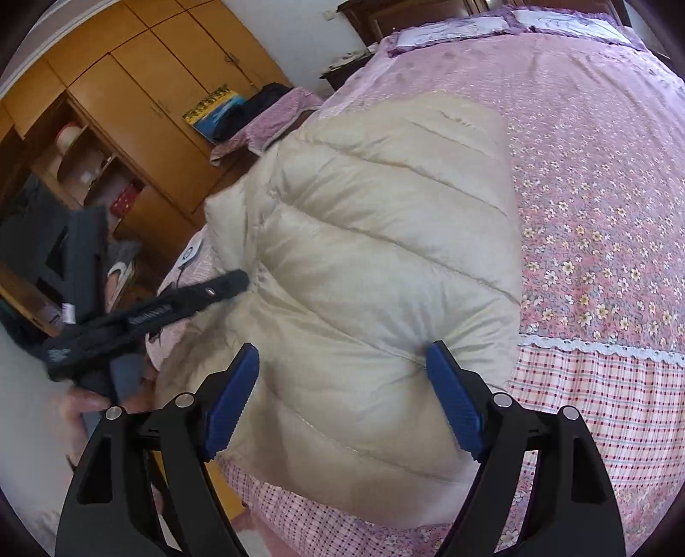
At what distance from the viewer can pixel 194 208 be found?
69.13 inches

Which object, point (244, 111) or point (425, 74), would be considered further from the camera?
point (244, 111)

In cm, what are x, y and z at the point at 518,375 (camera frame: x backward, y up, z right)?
(-13.0, -5.6, 10.8)

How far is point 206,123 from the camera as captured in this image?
1.568m

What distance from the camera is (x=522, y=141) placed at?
22.8 cm

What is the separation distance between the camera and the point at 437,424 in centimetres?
9.9

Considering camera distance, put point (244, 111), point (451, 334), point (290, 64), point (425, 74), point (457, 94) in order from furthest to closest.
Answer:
point (290, 64) > point (244, 111) > point (425, 74) > point (457, 94) > point (451, 334)

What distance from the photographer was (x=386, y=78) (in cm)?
75.3

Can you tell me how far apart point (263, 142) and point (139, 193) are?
1.071 metres

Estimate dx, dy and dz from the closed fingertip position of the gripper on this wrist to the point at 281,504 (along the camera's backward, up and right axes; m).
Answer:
(-0.056, -0.175, -0.058)

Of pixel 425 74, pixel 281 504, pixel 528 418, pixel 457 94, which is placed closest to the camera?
pixel 528 418

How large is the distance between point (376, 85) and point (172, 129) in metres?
1.602

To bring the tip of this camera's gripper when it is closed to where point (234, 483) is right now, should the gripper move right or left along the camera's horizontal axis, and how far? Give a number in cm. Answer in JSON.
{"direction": "left", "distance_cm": 11.9}

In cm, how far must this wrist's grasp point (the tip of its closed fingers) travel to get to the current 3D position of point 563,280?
16.5

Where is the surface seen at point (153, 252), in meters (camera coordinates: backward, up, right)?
(-1.708, 0.244, -1.472)

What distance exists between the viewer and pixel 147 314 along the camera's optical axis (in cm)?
12.0

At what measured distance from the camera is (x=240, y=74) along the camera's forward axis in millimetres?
1658

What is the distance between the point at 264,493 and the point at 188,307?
0.680 feet

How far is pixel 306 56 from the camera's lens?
1724 millimetres

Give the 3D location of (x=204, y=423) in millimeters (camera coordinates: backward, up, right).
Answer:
(-67, -44, -43)

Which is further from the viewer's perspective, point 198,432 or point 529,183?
point 529,183

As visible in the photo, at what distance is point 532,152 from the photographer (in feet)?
0.706

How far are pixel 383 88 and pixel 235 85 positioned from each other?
176.7cm

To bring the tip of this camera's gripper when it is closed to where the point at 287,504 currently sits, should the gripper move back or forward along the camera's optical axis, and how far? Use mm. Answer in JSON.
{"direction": "forward", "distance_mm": 54}

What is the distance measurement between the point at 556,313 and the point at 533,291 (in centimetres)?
2.5

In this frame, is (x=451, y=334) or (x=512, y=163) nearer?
(x=451, y=334)

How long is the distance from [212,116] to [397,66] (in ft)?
4.876
